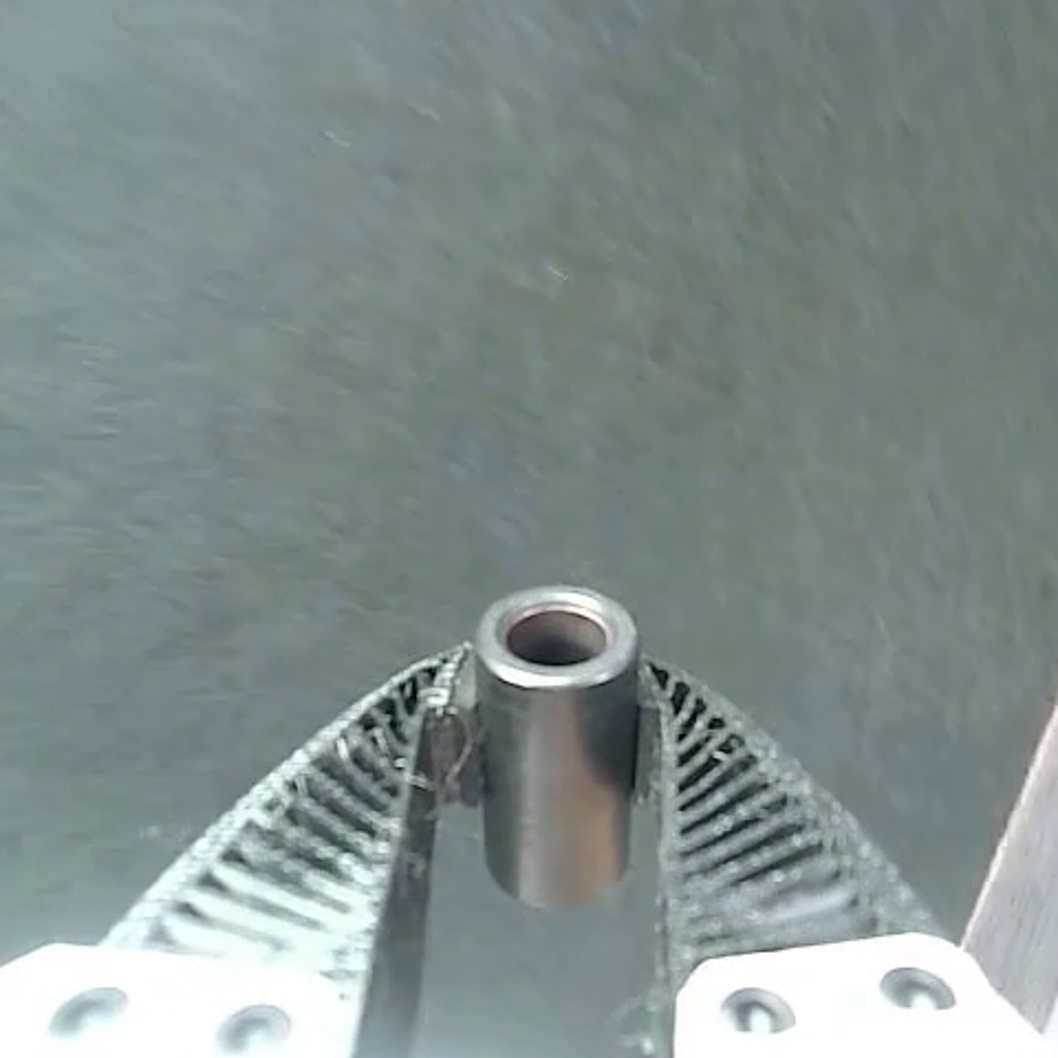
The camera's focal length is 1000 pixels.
<question>Is the sleeve more than 0.041 meters in width?</question>
<answer>No</answer>
<question>Give the depth of the sleeve relative to the camera. (Unit: metres) Roughly is fine. Number only.</question>
<answer>0.12</answer>
